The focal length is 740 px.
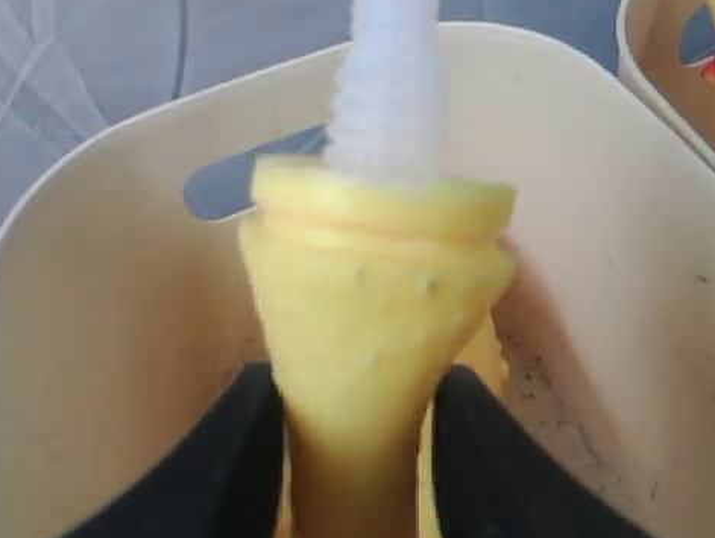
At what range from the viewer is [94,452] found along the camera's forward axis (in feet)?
0.647

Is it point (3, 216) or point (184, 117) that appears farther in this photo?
point (3, 216)

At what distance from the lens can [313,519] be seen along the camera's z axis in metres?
0.110

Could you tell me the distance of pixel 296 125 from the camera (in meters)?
0.244

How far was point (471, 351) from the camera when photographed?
0.243 meters

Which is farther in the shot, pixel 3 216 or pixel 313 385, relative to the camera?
pixel 3 216

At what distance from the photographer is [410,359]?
0.099 m

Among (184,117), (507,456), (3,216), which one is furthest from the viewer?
(3,216)

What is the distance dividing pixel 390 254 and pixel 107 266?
16.1 cm

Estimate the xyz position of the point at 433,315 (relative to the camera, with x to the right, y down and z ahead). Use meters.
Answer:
(0.010, 0.006, 0.096)

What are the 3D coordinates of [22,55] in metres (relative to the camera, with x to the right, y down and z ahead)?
(-0.179, -0.114, 0.393)

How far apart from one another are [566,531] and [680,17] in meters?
0.218

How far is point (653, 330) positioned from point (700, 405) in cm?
2.4

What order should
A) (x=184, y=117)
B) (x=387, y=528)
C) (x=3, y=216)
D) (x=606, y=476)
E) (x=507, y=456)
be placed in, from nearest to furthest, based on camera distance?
(x=507, y=456) → (x=387, y=528) → (x=184, y=117) → (x=606, y=476) → (x=3, y=216)

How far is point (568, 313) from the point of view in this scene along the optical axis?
0.896ft

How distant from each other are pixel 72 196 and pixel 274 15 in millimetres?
237

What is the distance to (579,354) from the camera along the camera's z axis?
0.280 m

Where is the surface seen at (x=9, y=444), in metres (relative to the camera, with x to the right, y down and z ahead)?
(-0.078, 0.039, 0.172)

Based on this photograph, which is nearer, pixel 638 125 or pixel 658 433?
pixel 638 125

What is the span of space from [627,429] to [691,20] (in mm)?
141

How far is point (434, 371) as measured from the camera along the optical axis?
0.337ft

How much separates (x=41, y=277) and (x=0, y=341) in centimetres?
2.7

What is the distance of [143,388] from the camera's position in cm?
23.3
